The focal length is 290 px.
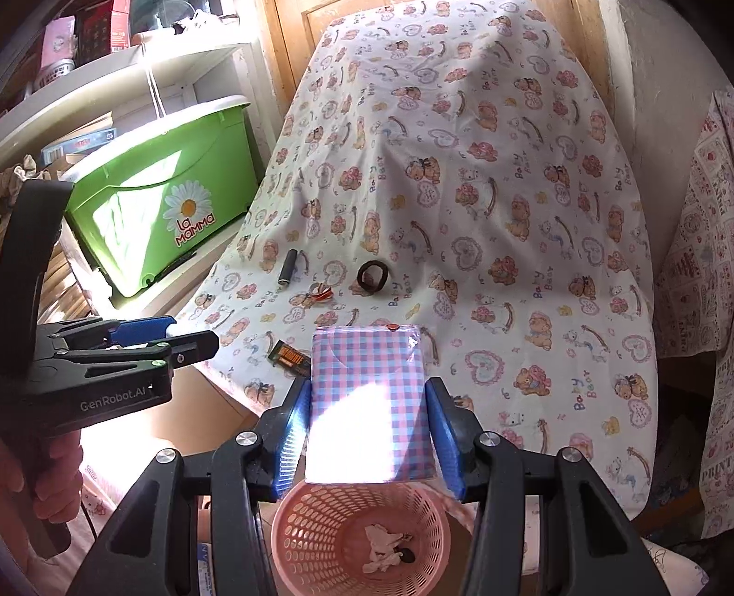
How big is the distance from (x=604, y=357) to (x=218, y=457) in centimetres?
28.5

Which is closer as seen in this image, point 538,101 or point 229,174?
point 538,101

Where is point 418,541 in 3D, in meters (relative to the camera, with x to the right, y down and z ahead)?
(0.098, 0.461, 0.392)

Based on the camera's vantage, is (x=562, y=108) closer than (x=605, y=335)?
No

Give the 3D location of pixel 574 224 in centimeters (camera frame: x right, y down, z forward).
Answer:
(23.6, -8.7, 25.6)

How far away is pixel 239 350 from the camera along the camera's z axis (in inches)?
11.14

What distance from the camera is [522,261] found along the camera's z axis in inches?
10.48

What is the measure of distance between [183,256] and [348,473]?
1.787 feet

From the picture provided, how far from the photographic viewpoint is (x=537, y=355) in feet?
0.69

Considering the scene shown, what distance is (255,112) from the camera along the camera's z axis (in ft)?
1.69

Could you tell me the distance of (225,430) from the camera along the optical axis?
57.6 cm

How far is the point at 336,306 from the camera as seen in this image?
313mm

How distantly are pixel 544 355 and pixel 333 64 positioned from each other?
0.51 m

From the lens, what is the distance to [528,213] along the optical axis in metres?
0.25

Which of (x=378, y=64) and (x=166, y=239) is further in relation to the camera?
(x=166, y=239)

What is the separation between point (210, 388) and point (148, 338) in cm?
42.8

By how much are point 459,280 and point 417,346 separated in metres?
0.18

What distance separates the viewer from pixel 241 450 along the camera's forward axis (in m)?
0.07

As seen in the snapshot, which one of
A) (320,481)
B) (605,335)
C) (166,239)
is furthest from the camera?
(166,239)

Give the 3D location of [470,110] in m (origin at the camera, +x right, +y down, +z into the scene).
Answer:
(0.119, -0.218, 0.263)

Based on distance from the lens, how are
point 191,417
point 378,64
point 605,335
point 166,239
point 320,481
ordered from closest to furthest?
point 320,481, point 605,335, point 378,64, point 166,239, point 191,417

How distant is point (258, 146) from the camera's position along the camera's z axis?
567mm

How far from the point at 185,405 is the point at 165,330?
409 millimetres
